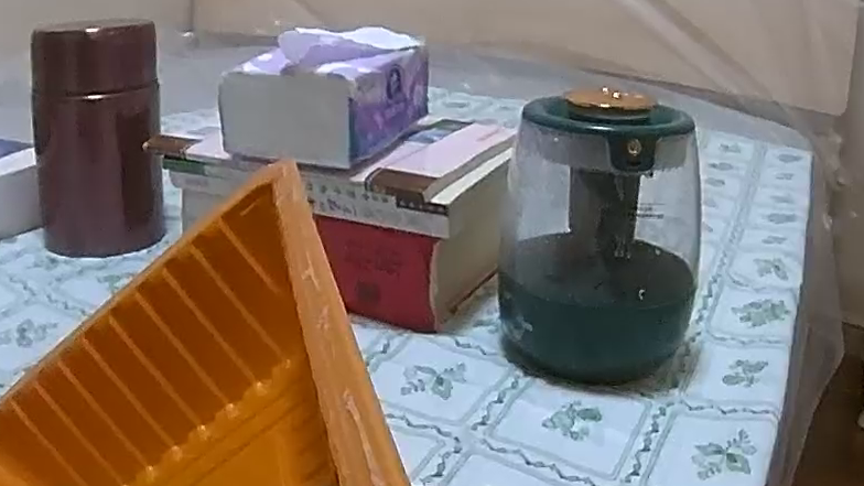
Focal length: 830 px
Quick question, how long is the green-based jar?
16.8cm
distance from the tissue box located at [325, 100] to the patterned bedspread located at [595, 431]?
25.2cm
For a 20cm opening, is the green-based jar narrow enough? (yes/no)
Yes
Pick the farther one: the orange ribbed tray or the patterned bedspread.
The patterned bedspread
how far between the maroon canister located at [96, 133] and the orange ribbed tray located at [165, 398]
36.5cm
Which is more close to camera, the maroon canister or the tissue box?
The tissue box
